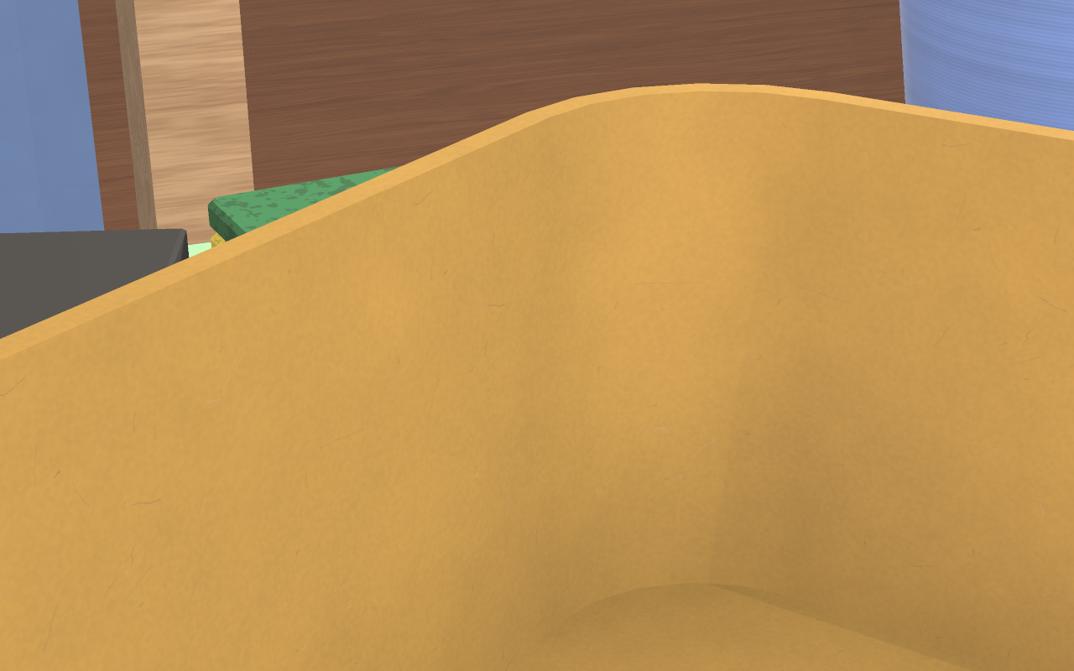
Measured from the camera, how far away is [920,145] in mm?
234

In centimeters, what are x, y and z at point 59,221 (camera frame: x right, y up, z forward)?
(-48.5, 11.6, 181.7)

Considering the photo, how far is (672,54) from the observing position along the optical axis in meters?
3.813

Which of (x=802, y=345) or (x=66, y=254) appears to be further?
(x=66, y=254)

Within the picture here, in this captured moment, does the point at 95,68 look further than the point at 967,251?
Yes

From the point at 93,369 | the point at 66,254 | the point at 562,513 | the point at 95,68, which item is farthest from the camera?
the point at 95,68

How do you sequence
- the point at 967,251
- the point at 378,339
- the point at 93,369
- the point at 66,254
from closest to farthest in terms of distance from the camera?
the point at 93,369, the point at 378,339, the point at 967,251, the point at 66,254

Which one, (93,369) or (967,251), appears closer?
(93,369)

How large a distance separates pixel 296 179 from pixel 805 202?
9.448ft

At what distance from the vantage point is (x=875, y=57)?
3.768 m

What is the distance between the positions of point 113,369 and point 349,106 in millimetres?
3351

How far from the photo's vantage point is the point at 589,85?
3.593 m

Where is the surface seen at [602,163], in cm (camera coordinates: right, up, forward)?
(0.9, 2.3, 24.3)

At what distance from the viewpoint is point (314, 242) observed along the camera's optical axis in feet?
0.653

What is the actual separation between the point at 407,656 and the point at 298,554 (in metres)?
0.031

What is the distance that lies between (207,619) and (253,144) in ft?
10.250

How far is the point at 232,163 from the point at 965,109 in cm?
135.9

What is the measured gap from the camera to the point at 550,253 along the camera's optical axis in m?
0.241

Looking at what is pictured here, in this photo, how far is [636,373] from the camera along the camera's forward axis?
0.849 ft

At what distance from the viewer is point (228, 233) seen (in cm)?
34.6

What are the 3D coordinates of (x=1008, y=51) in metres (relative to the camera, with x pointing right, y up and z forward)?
(0.069, 0.042, 0.262)

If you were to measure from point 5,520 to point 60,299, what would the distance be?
156mm

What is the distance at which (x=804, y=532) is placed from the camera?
0.266 m
